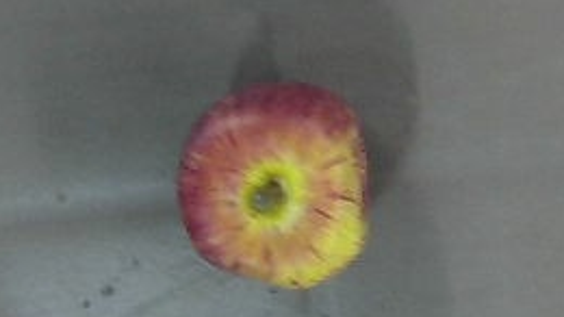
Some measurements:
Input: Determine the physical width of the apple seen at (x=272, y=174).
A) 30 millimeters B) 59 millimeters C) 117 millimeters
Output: B
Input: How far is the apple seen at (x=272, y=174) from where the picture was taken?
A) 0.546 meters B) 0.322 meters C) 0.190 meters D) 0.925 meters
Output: B
